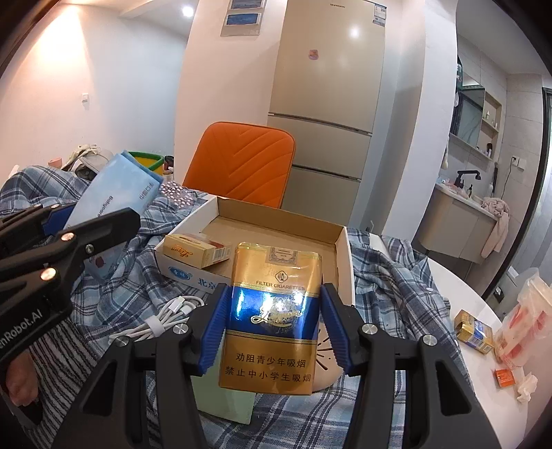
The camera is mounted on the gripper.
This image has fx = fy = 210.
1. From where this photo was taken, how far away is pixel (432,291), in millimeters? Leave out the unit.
252
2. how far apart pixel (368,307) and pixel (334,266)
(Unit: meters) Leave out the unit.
0.087
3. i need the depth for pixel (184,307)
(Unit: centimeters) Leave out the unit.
19.7
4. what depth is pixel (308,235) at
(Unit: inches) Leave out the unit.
14.6
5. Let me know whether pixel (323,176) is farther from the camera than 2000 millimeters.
Nope
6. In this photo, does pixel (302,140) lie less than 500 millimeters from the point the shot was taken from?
Nope
